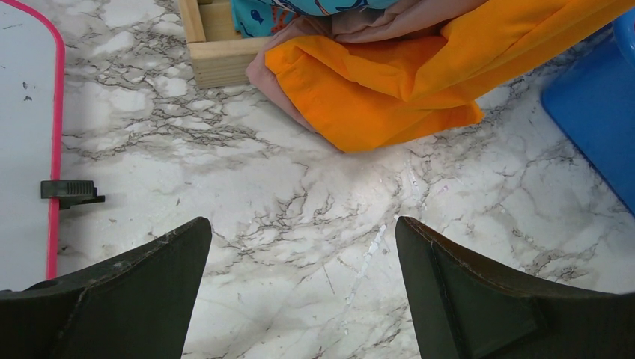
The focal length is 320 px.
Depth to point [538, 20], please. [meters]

0.144

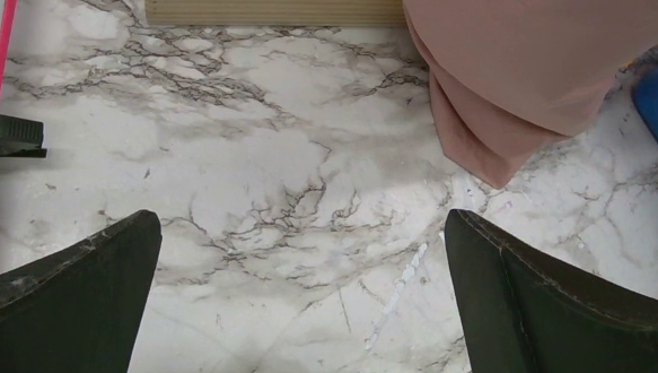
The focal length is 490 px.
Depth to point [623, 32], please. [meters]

0.214

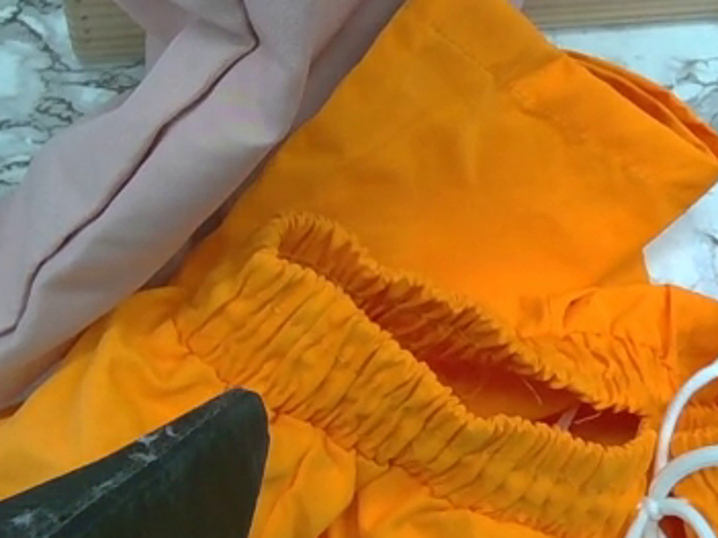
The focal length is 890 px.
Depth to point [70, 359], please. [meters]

0.236

